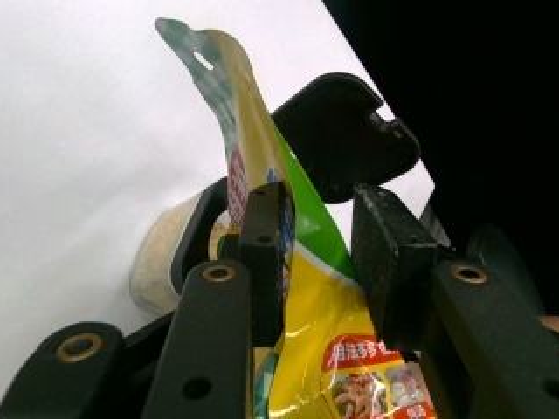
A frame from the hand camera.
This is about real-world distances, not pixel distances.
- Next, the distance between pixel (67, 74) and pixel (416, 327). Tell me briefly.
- Straight-line distance, pixel (67, 74) to pixel (416, 327): 10.3 inches.
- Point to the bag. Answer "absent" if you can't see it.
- (308, 288)
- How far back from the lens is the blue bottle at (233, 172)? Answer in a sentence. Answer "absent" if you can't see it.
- absent
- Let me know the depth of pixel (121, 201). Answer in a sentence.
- Seen from the camera, pixel (121, 201) lies at a depth of 9.9 inches.
